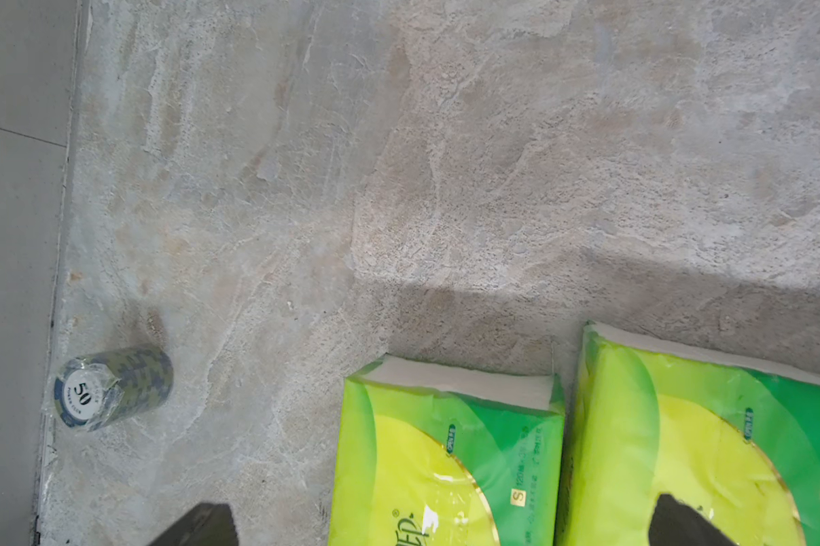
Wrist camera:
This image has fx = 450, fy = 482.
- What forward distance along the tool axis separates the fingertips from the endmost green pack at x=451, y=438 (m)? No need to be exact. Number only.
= 0.07
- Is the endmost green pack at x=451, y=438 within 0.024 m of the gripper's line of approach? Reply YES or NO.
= NO.
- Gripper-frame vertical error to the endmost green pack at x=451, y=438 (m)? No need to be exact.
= 0.05 down
